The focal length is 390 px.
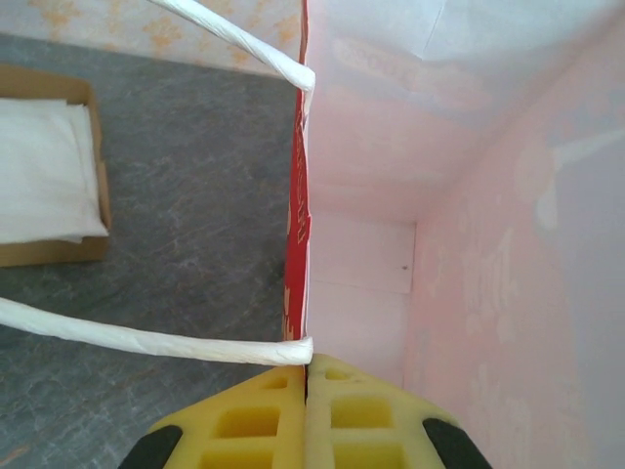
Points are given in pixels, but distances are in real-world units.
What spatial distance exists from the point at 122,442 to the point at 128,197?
269 mm

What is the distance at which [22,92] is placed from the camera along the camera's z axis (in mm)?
438

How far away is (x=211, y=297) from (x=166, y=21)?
443 mm

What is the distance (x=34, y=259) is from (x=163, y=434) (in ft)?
1.286

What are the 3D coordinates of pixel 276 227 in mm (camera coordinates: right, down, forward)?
(-45, -12, 563)

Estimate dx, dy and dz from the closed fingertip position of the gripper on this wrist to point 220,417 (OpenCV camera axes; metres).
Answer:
(-0.016, -0.003, -0.027)

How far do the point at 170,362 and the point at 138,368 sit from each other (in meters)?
0.031

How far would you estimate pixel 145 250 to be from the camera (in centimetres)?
44.4

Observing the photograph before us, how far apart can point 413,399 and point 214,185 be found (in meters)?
0.509

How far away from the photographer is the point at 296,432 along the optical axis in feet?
0.199

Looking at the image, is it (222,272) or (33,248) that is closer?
(33,248)

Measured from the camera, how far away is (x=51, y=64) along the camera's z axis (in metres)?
0.513

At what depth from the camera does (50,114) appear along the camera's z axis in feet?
1.458

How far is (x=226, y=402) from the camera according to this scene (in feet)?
0.233

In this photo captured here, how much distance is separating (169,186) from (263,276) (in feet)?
0.562

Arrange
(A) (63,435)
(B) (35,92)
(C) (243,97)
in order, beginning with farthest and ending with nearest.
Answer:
1. (C) (243,97)
2. (B) (35,92)
3. (A) (63,435)

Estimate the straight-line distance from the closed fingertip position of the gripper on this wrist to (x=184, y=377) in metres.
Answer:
0.344

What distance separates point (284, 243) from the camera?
1.807ft

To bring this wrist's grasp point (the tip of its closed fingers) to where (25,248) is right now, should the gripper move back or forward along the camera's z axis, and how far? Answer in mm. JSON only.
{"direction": "forward", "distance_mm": 253}

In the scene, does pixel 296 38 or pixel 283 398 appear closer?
pixel 283 398

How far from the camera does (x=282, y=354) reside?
8.1 cm

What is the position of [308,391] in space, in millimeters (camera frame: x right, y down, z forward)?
(0, 30, 74)

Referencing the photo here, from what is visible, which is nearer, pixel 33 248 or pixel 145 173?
pixel 33 248

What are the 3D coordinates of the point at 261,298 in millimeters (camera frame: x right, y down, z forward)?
(-59, 80, 487)

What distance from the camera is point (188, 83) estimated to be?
0.630 meters

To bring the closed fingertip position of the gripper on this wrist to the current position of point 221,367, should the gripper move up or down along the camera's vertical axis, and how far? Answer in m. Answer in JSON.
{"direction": "down", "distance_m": 0.109}

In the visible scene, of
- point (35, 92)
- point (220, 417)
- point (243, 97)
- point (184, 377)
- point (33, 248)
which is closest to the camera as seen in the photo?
point (220, 417)
